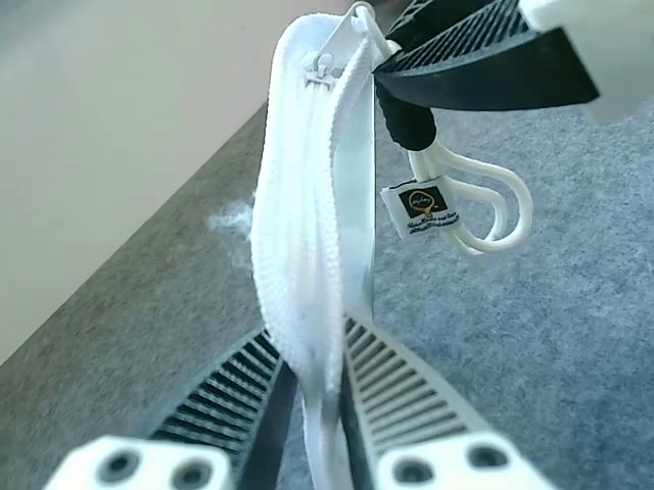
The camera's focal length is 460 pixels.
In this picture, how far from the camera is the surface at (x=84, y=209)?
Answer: 480mm
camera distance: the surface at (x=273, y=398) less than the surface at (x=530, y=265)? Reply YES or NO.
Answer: YES
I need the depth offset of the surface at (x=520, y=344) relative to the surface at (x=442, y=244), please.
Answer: -66mm
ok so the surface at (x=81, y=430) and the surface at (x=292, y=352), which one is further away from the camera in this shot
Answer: the surface at (x=81, y=430)
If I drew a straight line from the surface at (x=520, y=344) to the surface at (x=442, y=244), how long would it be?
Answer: 92mm
